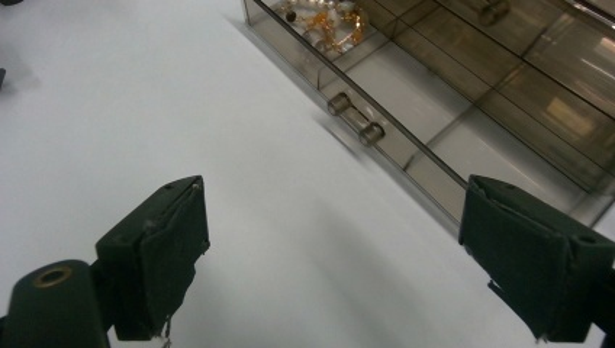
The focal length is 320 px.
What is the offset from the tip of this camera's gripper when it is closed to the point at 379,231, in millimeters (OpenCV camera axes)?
(28, 23, 48)

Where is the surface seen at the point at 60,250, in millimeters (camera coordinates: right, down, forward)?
(-121, 38, 153)

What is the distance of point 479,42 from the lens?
17.7 centimetres

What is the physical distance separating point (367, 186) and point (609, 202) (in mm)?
127

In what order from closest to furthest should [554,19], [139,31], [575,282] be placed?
1. [575,282]
2. [554,19]
3. [139,31]

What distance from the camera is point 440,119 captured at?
18.9 cm

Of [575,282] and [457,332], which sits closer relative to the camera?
[575,282]

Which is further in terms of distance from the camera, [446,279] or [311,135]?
[311,135]

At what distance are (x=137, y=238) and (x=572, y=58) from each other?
0.188 m

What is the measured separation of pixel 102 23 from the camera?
0.219 meters

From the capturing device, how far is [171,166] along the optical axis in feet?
0.571

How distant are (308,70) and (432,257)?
12.5 centimetres

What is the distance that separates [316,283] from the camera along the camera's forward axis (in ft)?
0.489

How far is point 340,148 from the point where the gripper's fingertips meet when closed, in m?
0.072

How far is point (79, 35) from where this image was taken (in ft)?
0.703

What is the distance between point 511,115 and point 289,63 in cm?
13.7

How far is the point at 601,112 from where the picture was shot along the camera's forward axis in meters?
0.148

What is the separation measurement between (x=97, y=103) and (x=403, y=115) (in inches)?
7.34

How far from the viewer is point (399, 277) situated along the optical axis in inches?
5.93

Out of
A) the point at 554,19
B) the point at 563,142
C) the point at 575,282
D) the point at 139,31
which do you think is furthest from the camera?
the point at 139,31

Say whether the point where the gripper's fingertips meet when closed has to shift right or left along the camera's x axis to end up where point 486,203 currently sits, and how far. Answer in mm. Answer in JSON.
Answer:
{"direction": "right", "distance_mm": 38}

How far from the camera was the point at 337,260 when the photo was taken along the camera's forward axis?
0.154m

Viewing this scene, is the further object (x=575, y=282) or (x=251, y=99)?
(x=251, y=99)

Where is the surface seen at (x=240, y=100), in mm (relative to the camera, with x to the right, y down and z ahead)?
(-41, -45, 194)

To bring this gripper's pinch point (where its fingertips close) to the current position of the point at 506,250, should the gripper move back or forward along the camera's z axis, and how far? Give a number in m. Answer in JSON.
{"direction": "back", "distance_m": 0.036}

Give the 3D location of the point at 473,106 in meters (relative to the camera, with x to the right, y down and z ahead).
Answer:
(0.102, -0.041, 0.191)

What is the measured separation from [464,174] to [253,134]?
12.2cm
